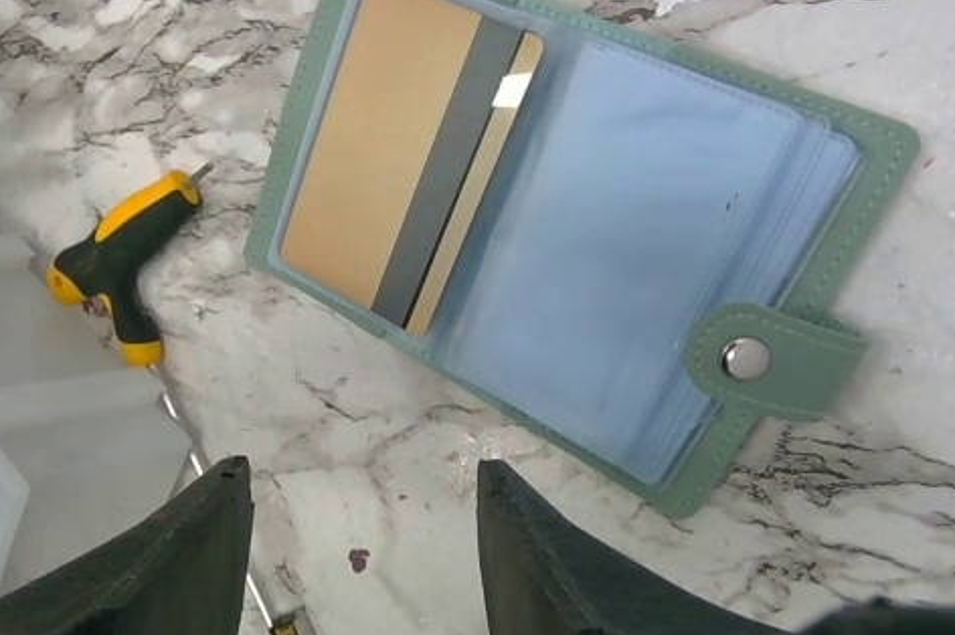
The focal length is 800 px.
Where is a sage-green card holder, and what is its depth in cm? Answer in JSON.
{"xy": [610, 227], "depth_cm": 19.6}
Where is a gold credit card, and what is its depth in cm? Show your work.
Location: (433, 73)
Edge pixels: (340, 292), (460, 4)
Size in pixels = √((460 − 340)² + (292 − 4)²) = 312 px
Real size ≈ 8.5 cm
Depth = focal length × real size ÷ size in pixels = 800 × 8.5 ÷ 312 = 21.8 cm
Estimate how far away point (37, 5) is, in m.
0.303
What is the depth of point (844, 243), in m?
0.177
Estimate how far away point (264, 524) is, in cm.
28.6
